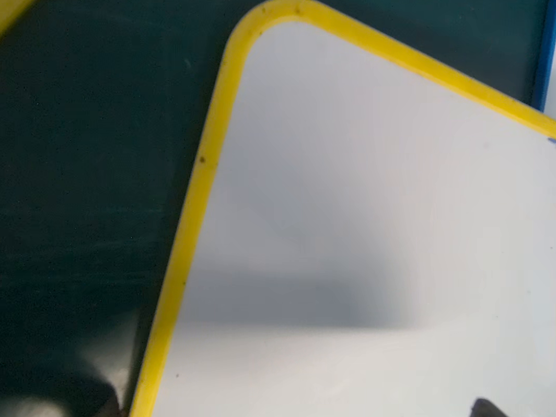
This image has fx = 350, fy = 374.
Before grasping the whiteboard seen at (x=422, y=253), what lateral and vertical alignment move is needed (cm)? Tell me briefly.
That's 4.3 cm right and 2.0 cm up.
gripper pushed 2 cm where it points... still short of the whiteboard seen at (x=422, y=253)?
yes
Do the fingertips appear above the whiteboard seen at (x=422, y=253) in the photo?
No.
